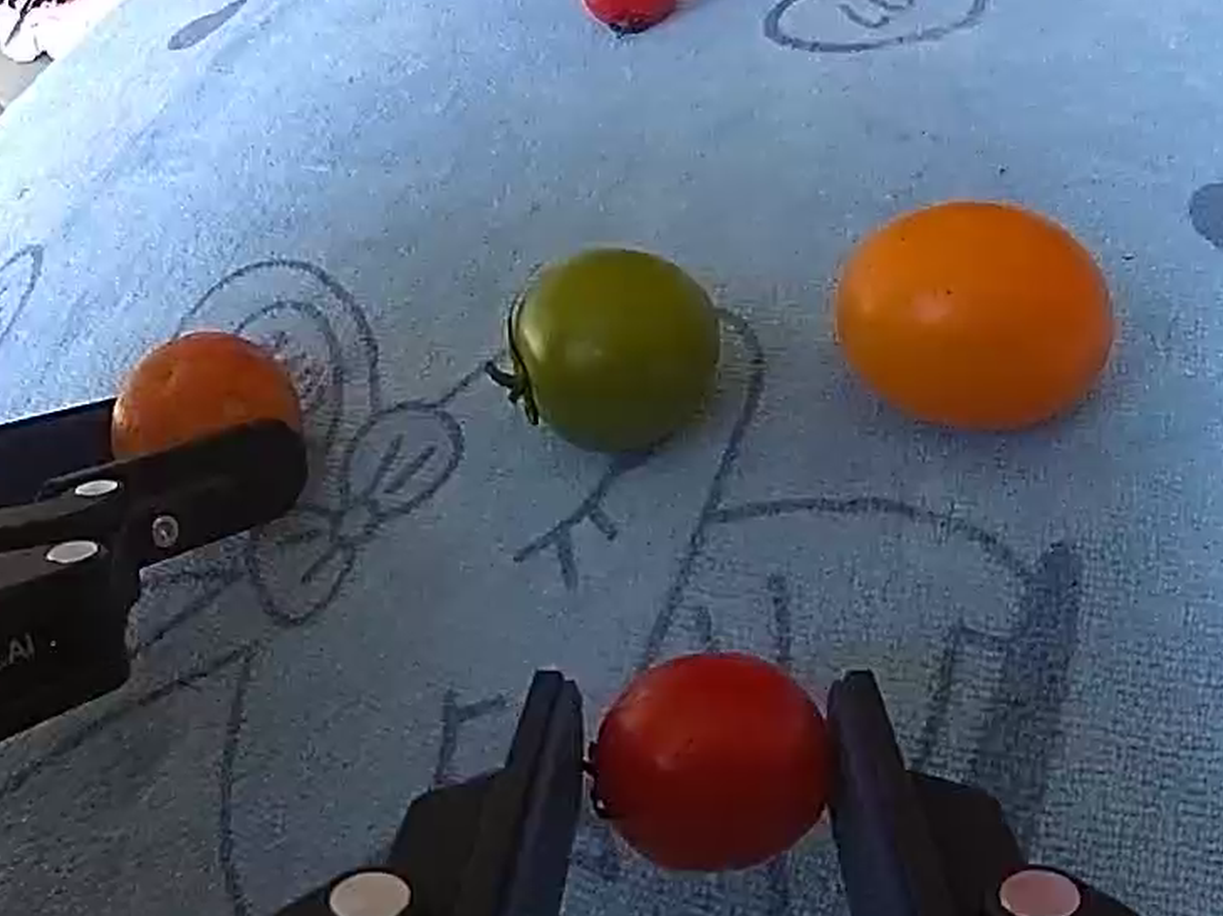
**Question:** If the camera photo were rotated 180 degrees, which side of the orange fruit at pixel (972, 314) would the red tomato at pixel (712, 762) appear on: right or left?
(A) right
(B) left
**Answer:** A

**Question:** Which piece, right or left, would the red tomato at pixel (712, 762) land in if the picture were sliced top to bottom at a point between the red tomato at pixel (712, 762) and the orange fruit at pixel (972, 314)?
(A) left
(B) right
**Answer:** A

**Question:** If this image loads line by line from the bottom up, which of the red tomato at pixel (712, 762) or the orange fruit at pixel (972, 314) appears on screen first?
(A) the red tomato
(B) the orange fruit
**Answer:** A

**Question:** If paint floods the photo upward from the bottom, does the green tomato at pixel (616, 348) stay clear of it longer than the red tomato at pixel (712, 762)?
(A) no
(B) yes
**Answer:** B

